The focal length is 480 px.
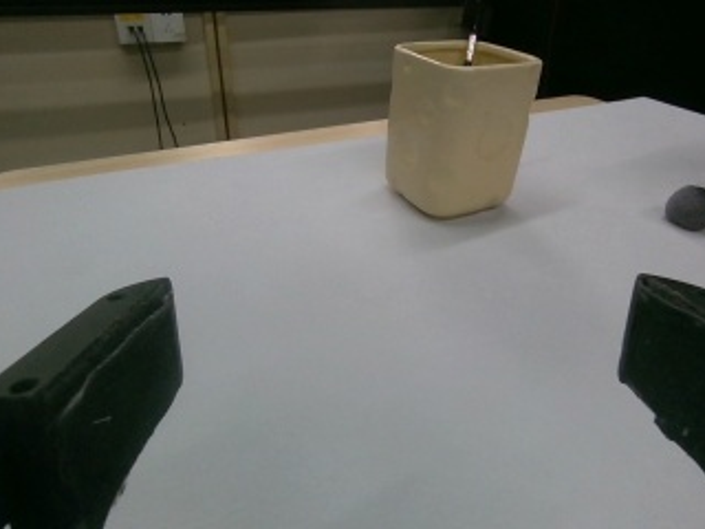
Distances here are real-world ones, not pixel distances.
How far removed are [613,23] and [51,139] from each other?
1510 millimetres

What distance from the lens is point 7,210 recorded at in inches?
13.64

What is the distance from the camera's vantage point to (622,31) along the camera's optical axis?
3.950 ft

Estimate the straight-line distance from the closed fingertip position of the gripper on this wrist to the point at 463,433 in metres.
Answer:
0.115

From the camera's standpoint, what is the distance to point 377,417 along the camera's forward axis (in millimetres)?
206

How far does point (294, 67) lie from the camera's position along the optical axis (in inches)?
60.58

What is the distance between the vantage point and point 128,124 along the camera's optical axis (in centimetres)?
135.7

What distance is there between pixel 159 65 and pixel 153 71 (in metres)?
0.026

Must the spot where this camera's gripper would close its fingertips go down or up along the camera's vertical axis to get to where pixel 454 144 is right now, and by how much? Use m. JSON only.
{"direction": "up", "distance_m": 0.086}

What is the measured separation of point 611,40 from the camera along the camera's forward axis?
1.236 metres

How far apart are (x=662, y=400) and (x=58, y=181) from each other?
431 millimetres

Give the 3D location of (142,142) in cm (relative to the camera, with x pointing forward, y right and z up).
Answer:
(139.9, -61.8, 35.9)

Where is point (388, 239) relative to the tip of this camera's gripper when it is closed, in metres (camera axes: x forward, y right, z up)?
(0.216, 0.015, 0.025)

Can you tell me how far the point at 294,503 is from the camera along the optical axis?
174mm

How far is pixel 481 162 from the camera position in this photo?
1.079ft

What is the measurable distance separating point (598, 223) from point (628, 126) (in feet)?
0.888

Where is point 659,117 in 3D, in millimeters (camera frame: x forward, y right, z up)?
(588, 381, 182)

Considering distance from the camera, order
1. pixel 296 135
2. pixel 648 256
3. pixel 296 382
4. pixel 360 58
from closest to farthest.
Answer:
pixel 296 382 → pixel 648 256 → pixel 296 135 → pixel 360 58

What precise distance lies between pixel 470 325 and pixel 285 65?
4.783ft

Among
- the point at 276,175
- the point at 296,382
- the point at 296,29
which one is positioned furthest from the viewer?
the point at 296,29

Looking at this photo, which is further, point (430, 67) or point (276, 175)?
point (276, 175)

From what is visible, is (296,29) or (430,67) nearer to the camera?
(430,67)

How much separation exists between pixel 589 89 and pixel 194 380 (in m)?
1.457

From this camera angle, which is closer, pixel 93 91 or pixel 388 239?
pixel 388 239

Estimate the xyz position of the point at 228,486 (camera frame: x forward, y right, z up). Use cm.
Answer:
(17.9, -4.7, -8.3)

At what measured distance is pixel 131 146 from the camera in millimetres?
1390

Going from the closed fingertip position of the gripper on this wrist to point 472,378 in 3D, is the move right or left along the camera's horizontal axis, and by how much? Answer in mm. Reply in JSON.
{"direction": "right", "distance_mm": 47}
